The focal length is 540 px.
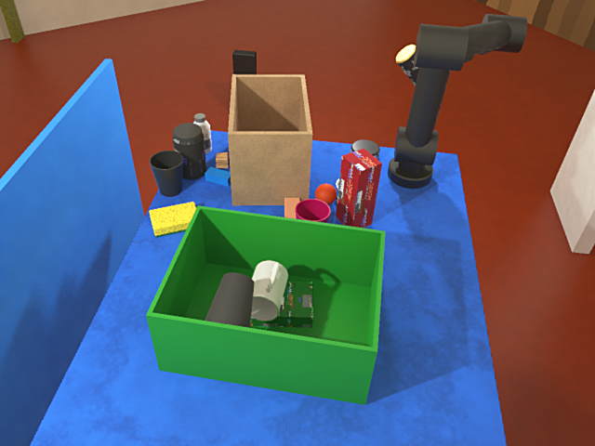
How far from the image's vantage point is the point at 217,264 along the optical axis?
1.26 meters

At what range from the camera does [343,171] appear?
1299mm

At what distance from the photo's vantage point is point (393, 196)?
1478 millimetres

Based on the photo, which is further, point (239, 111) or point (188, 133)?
point (239, 111)

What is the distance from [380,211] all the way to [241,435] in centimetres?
69.6

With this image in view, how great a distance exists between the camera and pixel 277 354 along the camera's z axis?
95.3 cm

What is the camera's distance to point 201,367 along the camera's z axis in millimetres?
1022

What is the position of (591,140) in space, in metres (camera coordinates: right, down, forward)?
(1.266, -0.354, 2.342)

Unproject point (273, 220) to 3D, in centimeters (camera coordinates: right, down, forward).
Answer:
(-5.0, -0.5, 114.3)

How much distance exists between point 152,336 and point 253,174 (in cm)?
52.4

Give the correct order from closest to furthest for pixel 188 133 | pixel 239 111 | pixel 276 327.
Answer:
pixel 276 327 → pixel 188 133 → pixel 239 111

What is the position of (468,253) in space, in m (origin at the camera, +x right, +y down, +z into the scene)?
(0.415, 0.074, 1.325)

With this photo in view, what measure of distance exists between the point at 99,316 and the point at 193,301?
0.643 ft

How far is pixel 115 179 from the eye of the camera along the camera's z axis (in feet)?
5.57

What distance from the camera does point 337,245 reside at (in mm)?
1161

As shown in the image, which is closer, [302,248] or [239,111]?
[302,248]

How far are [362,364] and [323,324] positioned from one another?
8.77 inches

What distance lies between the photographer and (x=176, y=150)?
56.97 inches

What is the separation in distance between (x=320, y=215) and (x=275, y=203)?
165 millimetres

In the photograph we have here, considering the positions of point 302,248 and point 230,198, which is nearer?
point 302,248

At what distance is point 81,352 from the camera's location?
1.08 m

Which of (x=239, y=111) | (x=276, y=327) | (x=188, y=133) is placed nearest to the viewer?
(x=276, y=327)

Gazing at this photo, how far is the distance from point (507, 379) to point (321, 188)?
1071mm
